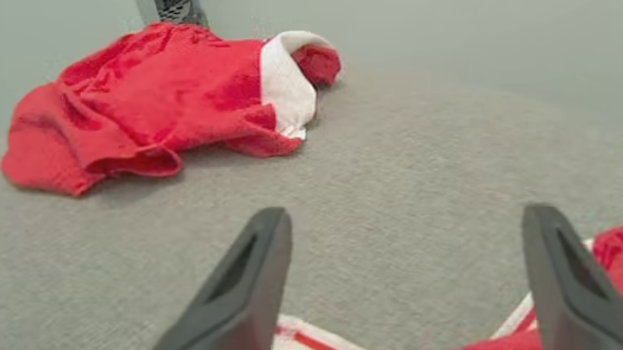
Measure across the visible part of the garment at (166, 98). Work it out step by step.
Real size ≈ 23.9 cm
Opposite edges: (8, 131), (340, 64)
Apparent size = √((340 - 8)² + (131 - 64)²) = 339 px
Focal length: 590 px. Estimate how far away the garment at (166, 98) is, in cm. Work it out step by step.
Depth = focal length × real size / apparent size = 590 × 23.9 / 339 = 41.6 cm
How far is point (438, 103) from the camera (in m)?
0.432
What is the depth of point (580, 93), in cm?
71.9
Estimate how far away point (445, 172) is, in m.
0.348
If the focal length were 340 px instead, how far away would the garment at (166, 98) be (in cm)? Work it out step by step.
Depth = focal length × real size / apparent size = 340 × 23.9 / 339 = 24.0 cm
